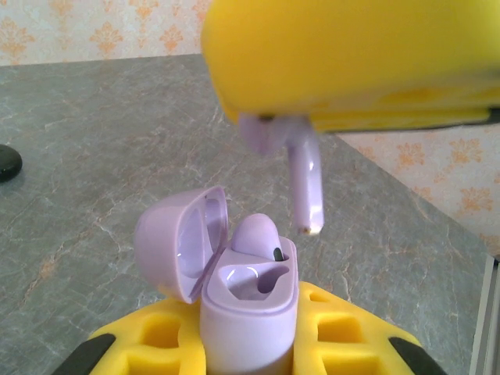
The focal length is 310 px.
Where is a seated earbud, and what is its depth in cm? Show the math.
Pixel: (255, 237)
Edge pixels: (235, 229), (279, 240)
Span in the image = sqrt((279 - 235)^2 + (240 - 229)^2) = 45 px
Real span: about 1.2 cm
Depth = focal length * real span / span in the image = 310 * 1.2 / 45 = 8.3 cm
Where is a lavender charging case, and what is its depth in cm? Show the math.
Pixel: (186, 257)
Edge pixels: (148, 280), (298, 280)
Span in the image = 298 - 148 = 150 px
Real span: about 3.2 cm
Depth = focal length * real span / span in the image = 310 * 3.2 / 150 = 6.6 cm
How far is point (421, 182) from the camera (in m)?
0.622
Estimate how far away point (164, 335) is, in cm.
6.9
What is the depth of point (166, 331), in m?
0.069
